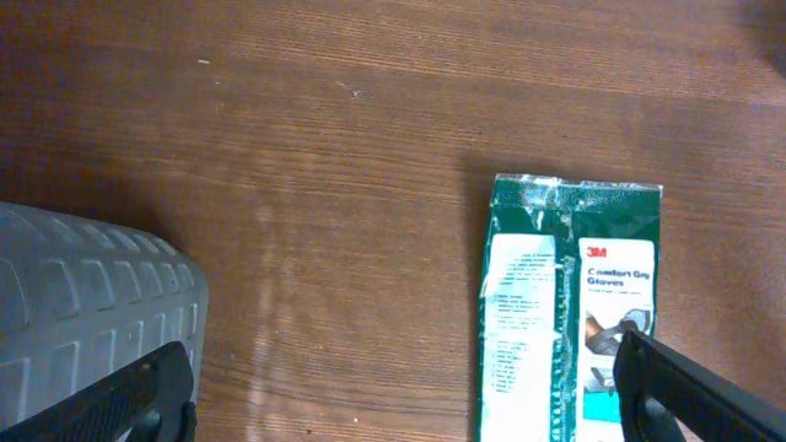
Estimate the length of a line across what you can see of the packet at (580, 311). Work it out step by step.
Actual size ≈ 13.2 cm
Edge pixels: (479, 306), (655, 316)
Apparent size = √((655 - 479)² + (316 - 306)²) = 176 px
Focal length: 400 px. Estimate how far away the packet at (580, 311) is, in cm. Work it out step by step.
Distance = focal length · actual size / apparent size = 400 · 13.2 / 176 = 30.0 cm
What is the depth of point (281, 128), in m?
0.321
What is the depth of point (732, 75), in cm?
31.8
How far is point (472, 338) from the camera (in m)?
0.309
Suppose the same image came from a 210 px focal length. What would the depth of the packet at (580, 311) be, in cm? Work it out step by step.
Distance = focal length · actual size / apparent size = 210 · 13.2 / 176 = 15.8 cm
